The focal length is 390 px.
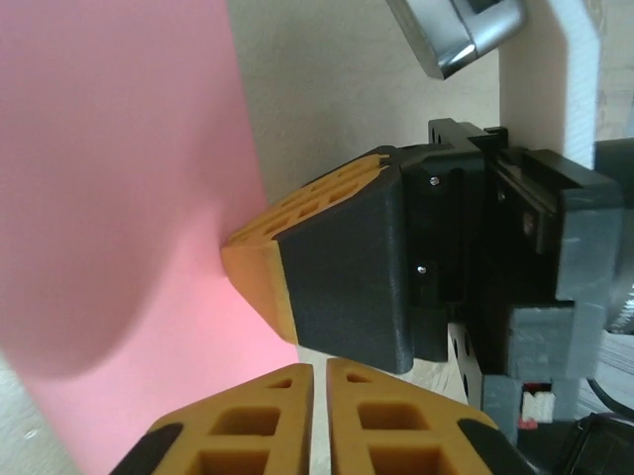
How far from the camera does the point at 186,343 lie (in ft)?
0.46

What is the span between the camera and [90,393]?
0.399ft

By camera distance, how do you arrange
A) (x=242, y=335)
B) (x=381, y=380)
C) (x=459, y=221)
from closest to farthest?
(x=381, y=380) → (x=459, y=221) → (x=242, y=335)

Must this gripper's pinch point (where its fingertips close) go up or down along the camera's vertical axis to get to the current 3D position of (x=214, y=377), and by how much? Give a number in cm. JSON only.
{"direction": "down", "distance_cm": 2.2}

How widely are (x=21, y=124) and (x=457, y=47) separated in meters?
0.11

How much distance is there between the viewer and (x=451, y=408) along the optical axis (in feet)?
0.22

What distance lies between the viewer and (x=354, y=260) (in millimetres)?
105

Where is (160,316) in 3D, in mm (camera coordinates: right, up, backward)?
(-52, -28, -131)

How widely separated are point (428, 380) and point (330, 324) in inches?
8.10

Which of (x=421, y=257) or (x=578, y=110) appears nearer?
(x=578, y=110)

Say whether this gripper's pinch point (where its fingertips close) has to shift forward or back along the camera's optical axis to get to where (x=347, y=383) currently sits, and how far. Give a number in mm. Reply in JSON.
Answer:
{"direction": "back", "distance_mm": 17}

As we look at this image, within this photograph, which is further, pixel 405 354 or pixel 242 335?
pixel 242 335

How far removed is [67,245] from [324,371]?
136 mm

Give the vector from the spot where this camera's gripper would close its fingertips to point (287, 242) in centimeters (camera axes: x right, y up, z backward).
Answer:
(-0.8, 3.2, -1.3)

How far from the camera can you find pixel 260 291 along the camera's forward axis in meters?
0.12

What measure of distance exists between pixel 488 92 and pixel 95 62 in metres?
0.21

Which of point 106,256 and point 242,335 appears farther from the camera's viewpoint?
point 242,335

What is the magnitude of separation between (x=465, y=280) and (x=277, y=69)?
0.09 m

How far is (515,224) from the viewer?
3.47 inches

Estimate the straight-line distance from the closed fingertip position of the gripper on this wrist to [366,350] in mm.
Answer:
27

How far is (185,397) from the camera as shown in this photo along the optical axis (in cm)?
14.6

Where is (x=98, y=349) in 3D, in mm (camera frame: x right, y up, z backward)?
(-67, -36, -120)

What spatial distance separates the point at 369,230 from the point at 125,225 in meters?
0.07

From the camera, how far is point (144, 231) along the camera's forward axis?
4.69 inches

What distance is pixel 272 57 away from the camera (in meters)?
0.13

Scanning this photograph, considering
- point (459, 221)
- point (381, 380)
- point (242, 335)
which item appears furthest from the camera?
point (242, 335)

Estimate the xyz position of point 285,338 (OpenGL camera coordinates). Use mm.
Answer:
(-8, -32, -120)
